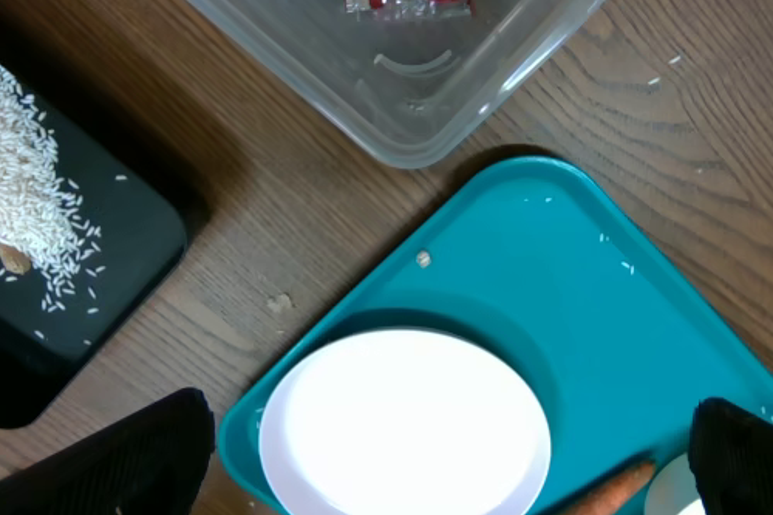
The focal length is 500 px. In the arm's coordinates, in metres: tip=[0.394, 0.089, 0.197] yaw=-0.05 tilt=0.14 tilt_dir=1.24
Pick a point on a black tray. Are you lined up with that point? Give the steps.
Black tray: pixel (16, 364)
Spot straight below the gripper: (437, 187)
Gap right in the picture ≈ -0.267 m
Gap up in the picture ≈ -0.116 m
Picture right, in the arm's axes = (cos(yaw), sin(yaw)) = (cos(-0.05), sin(-0.05)) = (0.999, -0.050)
Picture up, in the arm's axes = (-sin(yaw), cos(yaw)) = (0.050, 0.999)
Move = gap right × picture right + gap up × picture up = -0.267 × (0.999, -0.050) + (-0.116) × (0.050, 0.999) = (-0.273, -0.103) m
New position = tip + move = (0.394, 0.089) + (-0.273, -0.103) = (0.121, -0.014) m
Distance to move = √((-0.273)² + (-0.103)²) = 0.292 m
Lined up (within 0.02 m)? 0.292 ≥ 0.02, so no
